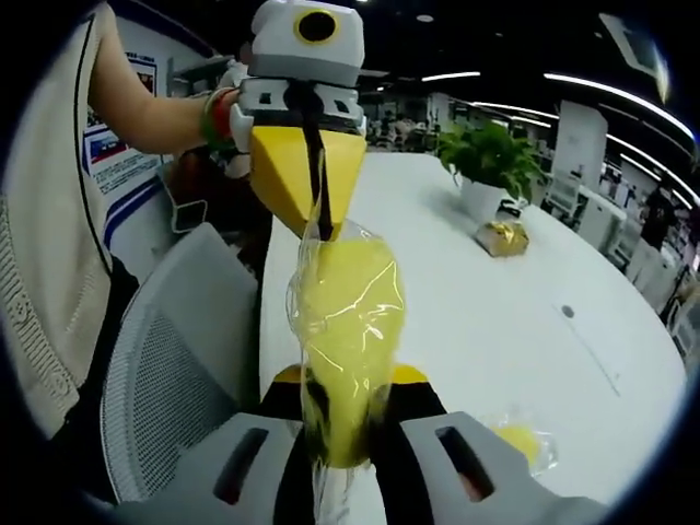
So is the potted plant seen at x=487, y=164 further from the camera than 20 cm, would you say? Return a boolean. True
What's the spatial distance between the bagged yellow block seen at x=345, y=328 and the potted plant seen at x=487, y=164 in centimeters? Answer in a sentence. They're about 66.4 cm apart.
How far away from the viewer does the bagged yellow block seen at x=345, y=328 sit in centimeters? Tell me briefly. Looks like 6.8 cm.
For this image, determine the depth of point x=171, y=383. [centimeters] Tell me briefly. Maybe 15.9 cm.
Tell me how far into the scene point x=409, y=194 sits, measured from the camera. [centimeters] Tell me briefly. Estimated at 86.1 cm.
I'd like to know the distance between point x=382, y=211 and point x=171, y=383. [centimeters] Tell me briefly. ~68.2 cm
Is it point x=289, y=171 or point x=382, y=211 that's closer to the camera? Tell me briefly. Point x=289, y=171.
